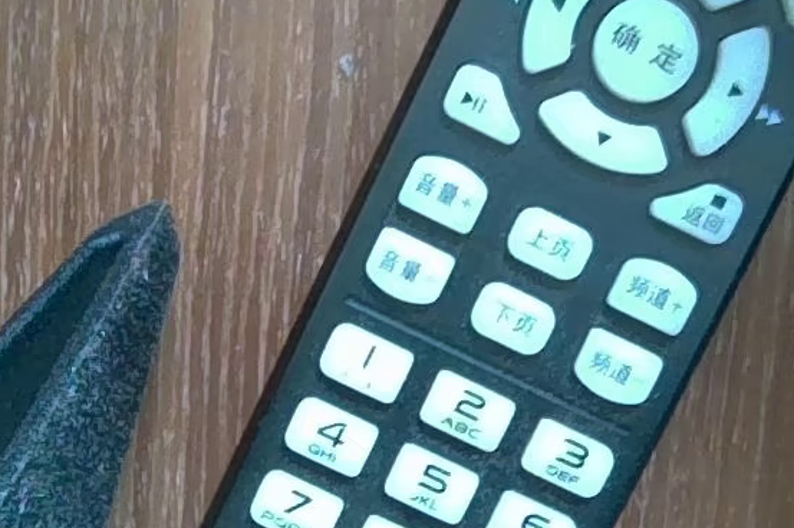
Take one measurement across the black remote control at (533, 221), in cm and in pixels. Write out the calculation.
True size: about 4.7 cm
Opposite edges: (383, 145), (718, 316)
Size in the image = sqrt((718 - 383)^2 + (316 - 145)^2) = 376 px
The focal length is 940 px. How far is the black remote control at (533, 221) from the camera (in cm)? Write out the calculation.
Distance = focal length * true size / size in the image = 940 * 4.7 / 376 = 11.8 cm
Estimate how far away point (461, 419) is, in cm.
11.9
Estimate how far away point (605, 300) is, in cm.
11.7
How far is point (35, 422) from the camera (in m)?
0.084
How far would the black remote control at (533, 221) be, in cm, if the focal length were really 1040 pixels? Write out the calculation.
Distance = focal length * true size / size in the image = 1040 * 4.7 / 376 = 13.0 cm
